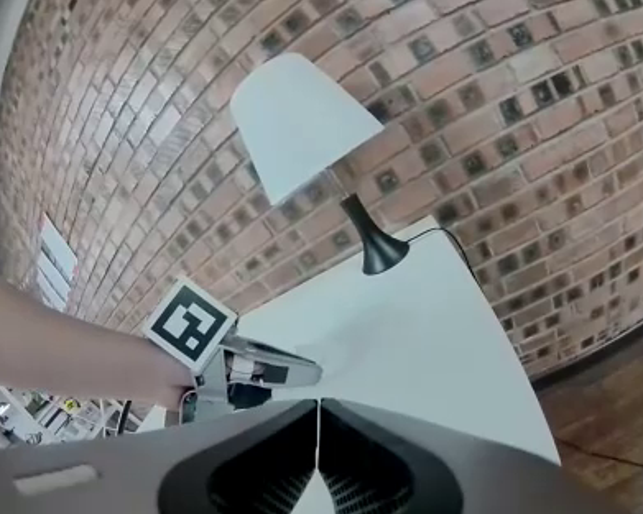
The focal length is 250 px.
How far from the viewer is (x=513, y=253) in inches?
19.42

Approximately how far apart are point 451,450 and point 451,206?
0.517 metres

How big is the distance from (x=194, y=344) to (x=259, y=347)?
0.089 m

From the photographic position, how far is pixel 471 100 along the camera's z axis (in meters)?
0.397

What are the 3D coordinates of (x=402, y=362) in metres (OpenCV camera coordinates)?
(0.084, 0.107, 0.236)

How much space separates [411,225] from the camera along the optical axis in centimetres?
51.6

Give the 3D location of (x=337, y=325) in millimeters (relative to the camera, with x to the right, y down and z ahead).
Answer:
(25, 105, 370)

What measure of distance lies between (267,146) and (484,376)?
1.203ft

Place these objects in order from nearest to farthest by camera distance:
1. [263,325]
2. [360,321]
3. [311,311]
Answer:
[360,321], [311,311], [263,325]

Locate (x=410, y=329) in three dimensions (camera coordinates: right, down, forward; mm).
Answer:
(102, 82, 269)

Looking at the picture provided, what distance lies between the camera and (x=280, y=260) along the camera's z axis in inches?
24.89

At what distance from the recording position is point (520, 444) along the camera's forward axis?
0.356ft

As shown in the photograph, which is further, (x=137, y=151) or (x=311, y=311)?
(x=137, y=151)

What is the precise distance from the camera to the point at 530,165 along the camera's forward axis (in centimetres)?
41.3

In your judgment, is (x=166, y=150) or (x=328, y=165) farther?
(x=166, y=150)

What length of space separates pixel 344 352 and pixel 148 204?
0.694 m

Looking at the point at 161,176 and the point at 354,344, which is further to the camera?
the point at 161,176

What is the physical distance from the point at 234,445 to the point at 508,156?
598 millimetres

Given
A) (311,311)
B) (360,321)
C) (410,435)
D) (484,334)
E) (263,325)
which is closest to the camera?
(410,435)

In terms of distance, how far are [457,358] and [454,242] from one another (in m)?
0.380

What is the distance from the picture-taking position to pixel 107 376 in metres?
0.172

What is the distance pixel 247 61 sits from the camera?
0.443 meters

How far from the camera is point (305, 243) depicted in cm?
59.9
